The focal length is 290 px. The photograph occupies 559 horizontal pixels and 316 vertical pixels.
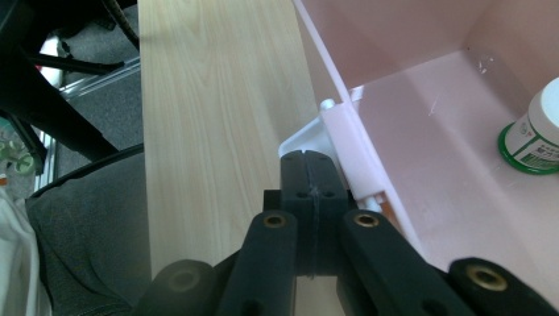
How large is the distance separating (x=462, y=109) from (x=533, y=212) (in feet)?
0.27

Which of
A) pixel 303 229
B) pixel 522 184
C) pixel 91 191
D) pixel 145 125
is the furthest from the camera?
pixel 91 191

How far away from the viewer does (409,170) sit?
0.20 meters

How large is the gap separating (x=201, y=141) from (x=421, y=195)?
18.4 centimetres

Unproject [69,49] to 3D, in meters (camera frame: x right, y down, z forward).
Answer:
(-1.090, -0.564, 1.477)

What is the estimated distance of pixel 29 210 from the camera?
1.110 ft

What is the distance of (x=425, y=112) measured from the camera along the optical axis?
0.22 m

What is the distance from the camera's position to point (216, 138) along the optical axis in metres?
0.26

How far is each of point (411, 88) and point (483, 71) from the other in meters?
0.05

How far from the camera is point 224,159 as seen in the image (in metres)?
0.25

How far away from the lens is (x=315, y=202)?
0.08m

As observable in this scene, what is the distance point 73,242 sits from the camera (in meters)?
0.31

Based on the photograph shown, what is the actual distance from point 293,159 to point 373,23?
13.9 centimetres

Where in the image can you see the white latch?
(317,134)

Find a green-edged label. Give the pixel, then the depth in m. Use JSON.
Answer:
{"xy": [537, 132], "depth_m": 0.159}

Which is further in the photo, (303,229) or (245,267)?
(303,229)

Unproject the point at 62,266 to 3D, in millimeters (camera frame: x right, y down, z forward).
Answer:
(-233, 118, 306)

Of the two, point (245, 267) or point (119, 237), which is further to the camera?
point (119, 237)

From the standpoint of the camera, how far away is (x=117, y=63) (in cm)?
130.0
